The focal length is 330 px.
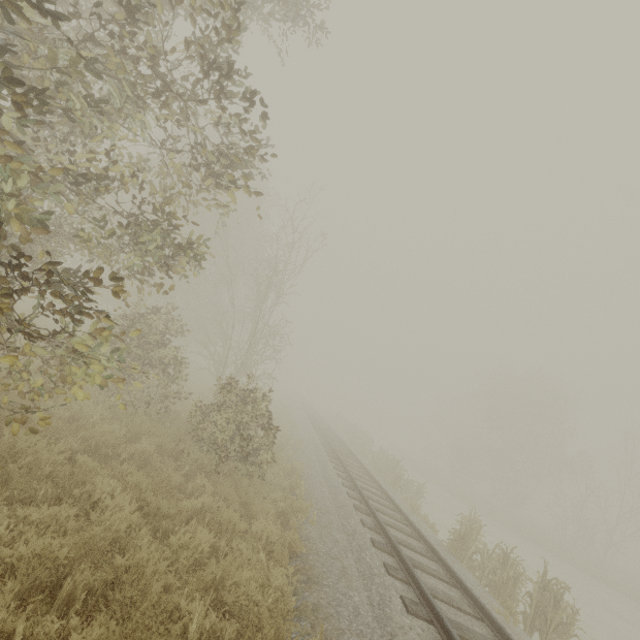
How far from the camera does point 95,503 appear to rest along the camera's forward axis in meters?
5.07

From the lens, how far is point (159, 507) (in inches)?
207

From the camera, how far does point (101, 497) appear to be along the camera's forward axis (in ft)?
15.7

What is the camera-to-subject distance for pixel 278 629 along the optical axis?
3.90 m

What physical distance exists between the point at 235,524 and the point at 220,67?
7081 mm

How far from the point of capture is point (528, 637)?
6.89 metres

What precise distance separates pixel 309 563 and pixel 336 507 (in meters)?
3.39

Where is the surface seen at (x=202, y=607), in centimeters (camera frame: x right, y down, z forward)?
(-129, 316, 364)

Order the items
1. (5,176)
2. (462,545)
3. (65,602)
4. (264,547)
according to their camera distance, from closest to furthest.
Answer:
(5,176) → (65,602) → (264,547) → (462,545)

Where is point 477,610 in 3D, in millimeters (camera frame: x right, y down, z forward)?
(3026, 5590, 6314)

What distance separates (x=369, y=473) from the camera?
1489 cm

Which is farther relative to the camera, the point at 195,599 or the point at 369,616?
the point at 369,616

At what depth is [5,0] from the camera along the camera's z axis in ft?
10.2

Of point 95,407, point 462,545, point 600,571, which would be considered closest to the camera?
point 95,407

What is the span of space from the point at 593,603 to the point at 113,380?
25947 mm

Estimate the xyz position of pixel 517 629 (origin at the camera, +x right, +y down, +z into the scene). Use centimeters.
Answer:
(425, 665, 705)

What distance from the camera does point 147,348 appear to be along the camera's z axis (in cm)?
949

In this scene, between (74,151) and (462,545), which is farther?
(462,545)

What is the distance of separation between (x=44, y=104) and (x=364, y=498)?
1082 centimetres
